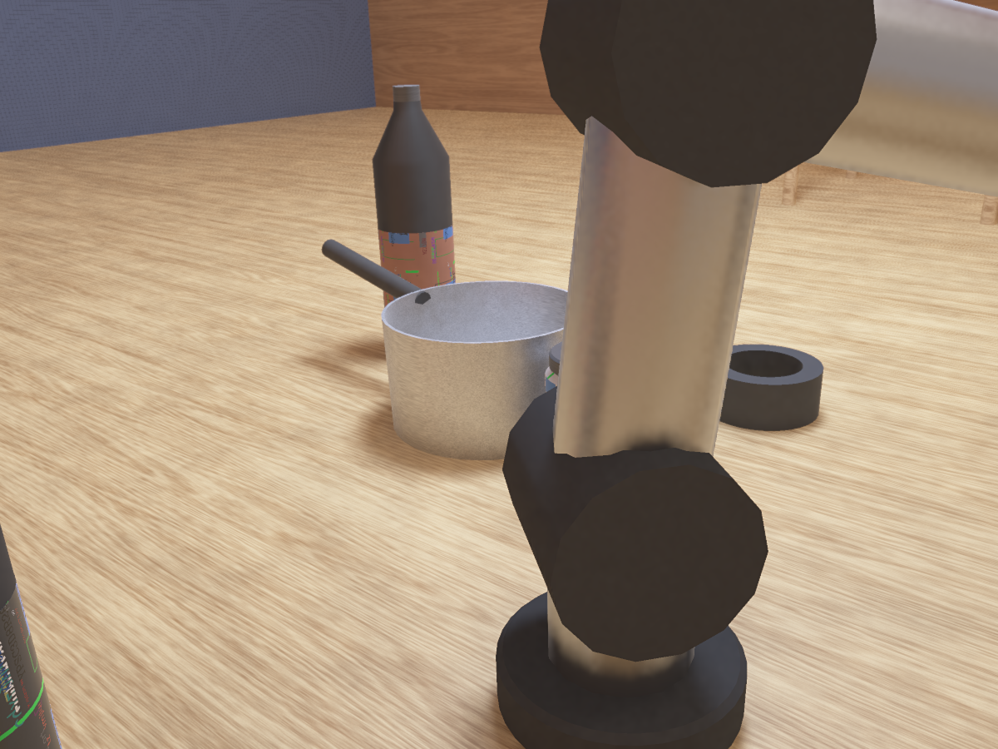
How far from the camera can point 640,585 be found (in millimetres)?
427

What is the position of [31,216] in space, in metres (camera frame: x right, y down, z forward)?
(-1.057, -0.356, 2.005)

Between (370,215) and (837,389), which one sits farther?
(370,215)

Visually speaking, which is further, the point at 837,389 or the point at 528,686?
the point at 837,389

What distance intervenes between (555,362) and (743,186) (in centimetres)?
35.8

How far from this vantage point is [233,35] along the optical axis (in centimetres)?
379.2

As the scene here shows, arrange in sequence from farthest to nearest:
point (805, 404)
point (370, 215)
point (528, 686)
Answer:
point (370, 215) > point (805, 404) > point (528, 686)

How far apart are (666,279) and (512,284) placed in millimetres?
562

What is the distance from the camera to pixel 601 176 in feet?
1.301

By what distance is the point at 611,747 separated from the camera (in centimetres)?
45.0

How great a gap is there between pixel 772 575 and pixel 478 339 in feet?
1.453

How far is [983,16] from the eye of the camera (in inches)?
15.90

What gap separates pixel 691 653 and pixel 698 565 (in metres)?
0.093

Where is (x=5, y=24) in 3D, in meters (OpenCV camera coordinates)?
(-1.726, -1.223, 3.104)

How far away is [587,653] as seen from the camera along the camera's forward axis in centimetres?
47.2

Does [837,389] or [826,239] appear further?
[826,239]

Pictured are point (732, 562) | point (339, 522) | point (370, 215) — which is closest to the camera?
point (732, 562)

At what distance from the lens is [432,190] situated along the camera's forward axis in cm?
99.2

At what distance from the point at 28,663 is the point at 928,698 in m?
0.477

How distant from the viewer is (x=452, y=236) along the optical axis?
1.038 meters

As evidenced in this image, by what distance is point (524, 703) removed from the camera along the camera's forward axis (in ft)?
1.563

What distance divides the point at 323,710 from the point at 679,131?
0.382 meters

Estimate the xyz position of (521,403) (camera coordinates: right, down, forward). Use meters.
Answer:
(0.020, 0.026, 0.798)
